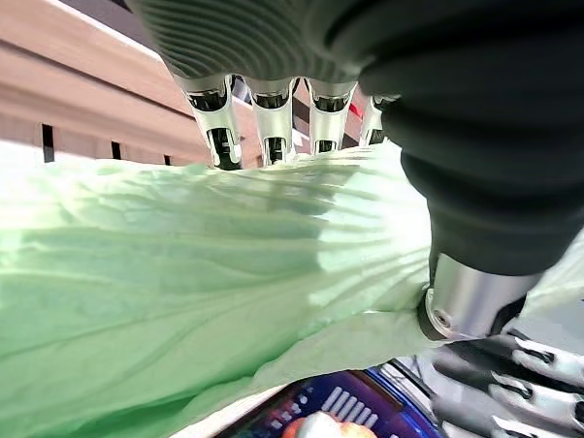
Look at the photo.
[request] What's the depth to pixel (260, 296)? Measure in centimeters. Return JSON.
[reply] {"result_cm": 12.0}
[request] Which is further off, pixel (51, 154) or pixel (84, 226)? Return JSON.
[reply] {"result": "pixel (51, 154)"}
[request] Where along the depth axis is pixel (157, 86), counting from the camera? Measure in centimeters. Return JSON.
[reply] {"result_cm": 42.1}
